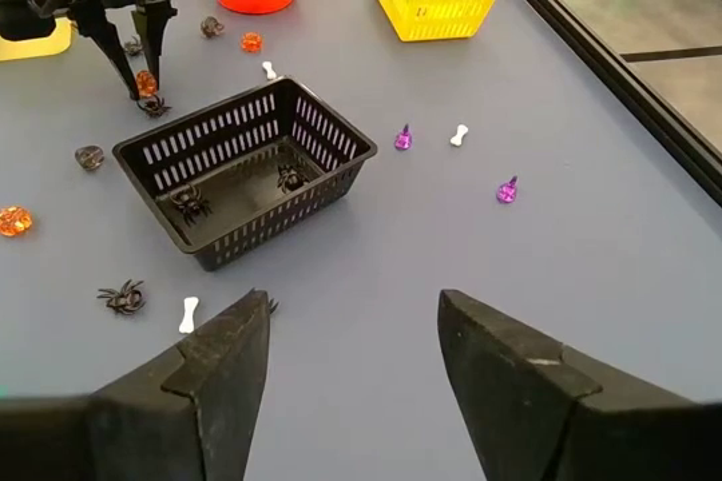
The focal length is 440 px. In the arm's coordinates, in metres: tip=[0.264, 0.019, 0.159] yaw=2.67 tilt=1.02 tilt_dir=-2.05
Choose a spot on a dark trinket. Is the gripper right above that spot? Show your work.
Dark trinket: at (153, 106)
Spot straight below the gripper: (332, 457)
Gap right in the image ~ -0.162 m
Gap up in the image ~ 0.297 m
Image right, in the arm's axes = (cos(yaw), sin(yaw)) = (cos(2.67), sin(2.67)) = (-0.891, 0.454)
Image up, in the arm's axes = (-sin(yaw), cos(yaw)) = (-0.454, -0.891)
Move = gap right * image right + gap up * image up = -0.162 * (-0.891, 0.454) + 0.297 * (-0.454, -0.891) = (0.010, -0.338) m
Goal = tip + move = (0.264, 0.019) + (0.010, -0.338) = (0.274, -0.319) m
Length of the move = sqrt(0.010**2 + (-0.338)**2) = 0.338 m
Lined up (within 0.02 m)? 0.338 >= 0.02, so no
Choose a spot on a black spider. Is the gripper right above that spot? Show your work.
Black spider: at (126, 301)
Spot straight below the gripper: (332, 457)
Gap right in the image ~ -0.134 m
Gap up in the image ~ 0.092 m
Image right, in the arm's axes = (cos(yaw), sin(yaw)) = (cos(2.67), sin(2.67)) = (-0.891, 0.454)
Image up, in the arm's axes = (-sin(yaw), cos(yaw)) = (-0.454, -0.891)
Move = gap right * image right + gap up * image up = -0.134 * (-0.891, 0.454) + 0.092 * (-0.454, -0.891) = (0.078, -0.143) m
Goal = tip + move = (0.264, 0.019) + (0.078, -0.143) = (0.342, -0.124) m
Length of the move = sqrt(0.078**2 + (-0.143)**2) = 0.163 m
Lined up (within 0.02 m)? 0.163 >= 0.02, so no
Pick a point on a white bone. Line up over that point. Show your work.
White bone: at (191, 301)
Spot straight below the gripper: (332, 457)
Gap right in the image ~ -0.091 m
Gap up in the image ~ 0.093 m
Image right, in the arm's axes = (cos(yaw), sin(yaw)) = (cos(2.67), sin(2.67)) = (-0.891, 0.454)
Image up, in the arm's axes = (-sin(yaw), cos(yaw)) = (-0.454, -0.891)
Move = gap right * image right + gap up * image up = -0.091 * (-0.891, 0.454) + 0.093 * (-0.454, -0.891) = (0.039, -0.124) m
Goal = tip + move = (0.264, 0.019) + (0.039, -0.124) = (0.303, -0.105) m
Length of the move = sqrt(0.039**2 + (-0.124)**2) = 0.130 m
Lined up before the move (within 0.02 m)? 0.130 >= 0.02, so no
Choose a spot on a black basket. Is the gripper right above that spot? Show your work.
Black basket: at (221, 151)
Spot straight below the gripper: (332, 457)
Gap right in the image ~ -0.085 m
Gap up in the image ~ 0.218 m
Image right, in the arm's axes = (cos(yaw), sin(yaw)) = (cos(2.67), sin(2.67)) = (-0.891, 0.454)
Image up, in the arm's axes = (-sin(yaw), cos(yaw)) = (-0.454, -0.891)
Move = gap right * image right + gap up * image up = -0.085 * (-0.891, 0.454) + 0.218 * (-0.454, -0.891) = (-0.023, -0.233) m
Goal = tip + move = (0.264, 0.019) + (-0.023, -0.233) = (0.241, -0.214) m
Length of the move = sqrt((-0.023)**2 + (-0.233)**2) = 0.234 m
Lined up (within 0.02 m)? 0.234 >= 0.02, so no
